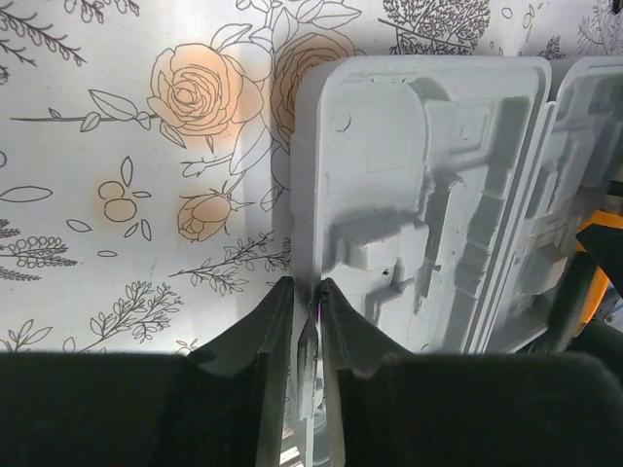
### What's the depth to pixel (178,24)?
Approx. 4.0 inches

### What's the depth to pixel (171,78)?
Approx. 4.1 inches

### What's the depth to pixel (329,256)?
Approx. 6.2 inches

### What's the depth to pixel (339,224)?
Approx. 6.1 inches

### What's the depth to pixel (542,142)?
Approx. 7.1 inches

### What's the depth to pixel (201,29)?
Approx. 4.1 inches

